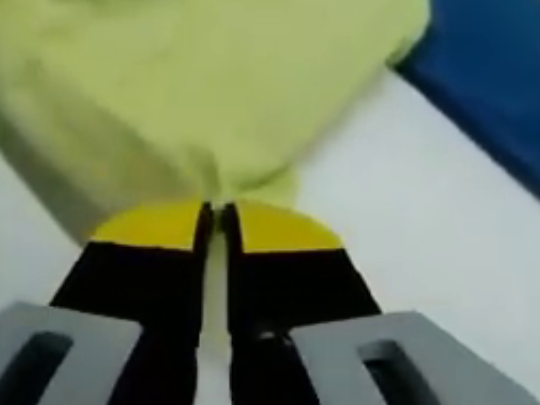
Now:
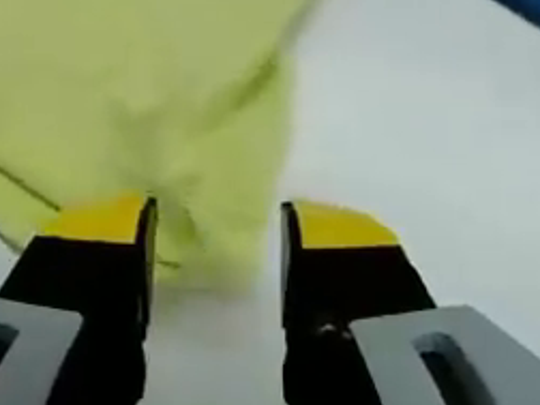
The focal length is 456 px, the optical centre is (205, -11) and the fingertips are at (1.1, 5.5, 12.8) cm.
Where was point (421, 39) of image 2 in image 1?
[424, 188]
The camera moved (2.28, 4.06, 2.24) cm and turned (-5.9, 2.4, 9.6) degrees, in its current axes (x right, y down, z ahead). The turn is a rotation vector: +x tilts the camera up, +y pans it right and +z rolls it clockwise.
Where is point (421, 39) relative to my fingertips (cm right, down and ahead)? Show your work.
Match in image 1: (424, 188)
Lens distortion: too large to triangulate
Depth ~ 19.8 cm
Right of the camera ~ 10.2 cm
Down from the camera ~ 2.4 cm
From the fingertips = (right, down, depth) - fingertips = (10.2, 2.4, 19.8) - (1.1, 5.5, 12.8) = (9.1, -3.1, 7.0) cm
Between the fingers? no
